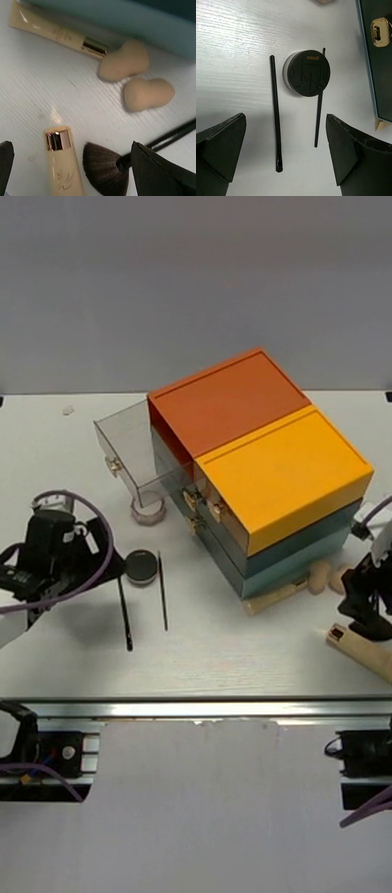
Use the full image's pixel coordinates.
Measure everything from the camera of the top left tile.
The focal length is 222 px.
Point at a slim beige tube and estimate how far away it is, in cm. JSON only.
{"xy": [55, 29], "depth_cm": 25.9}
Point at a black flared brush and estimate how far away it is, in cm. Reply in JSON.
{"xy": [109, 171], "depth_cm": 26.6}
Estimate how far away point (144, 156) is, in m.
0.122
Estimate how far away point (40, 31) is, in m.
0.263
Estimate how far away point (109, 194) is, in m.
0.274
